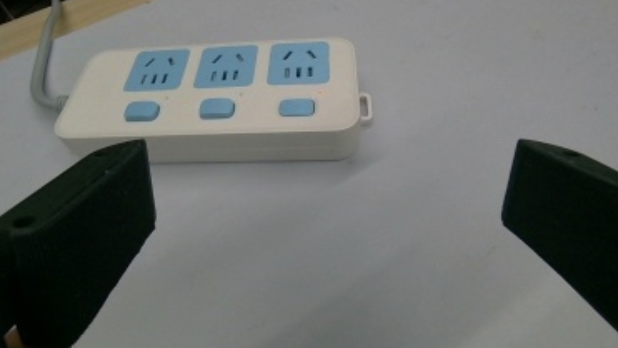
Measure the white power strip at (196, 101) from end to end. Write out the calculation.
Actual span ≈ 17.5 cm
Edges: (65, 105), (368, 98)
Span in the image = √((368 - 65)² + (105 - 98)²) = 303 px
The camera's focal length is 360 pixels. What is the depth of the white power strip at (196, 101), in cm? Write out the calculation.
Distance from the camera = focal length · actual span / span in the image = 360 · 17.5 / 303 = 20.8 cm
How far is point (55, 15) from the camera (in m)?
0.316
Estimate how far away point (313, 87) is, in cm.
19.3
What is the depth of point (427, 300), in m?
0.155
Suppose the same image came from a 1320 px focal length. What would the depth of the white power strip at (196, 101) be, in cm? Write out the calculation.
Distance from the camera = focal length · actual span / span in the image = 1320 · 17.5 / 303 = 76.2 cm
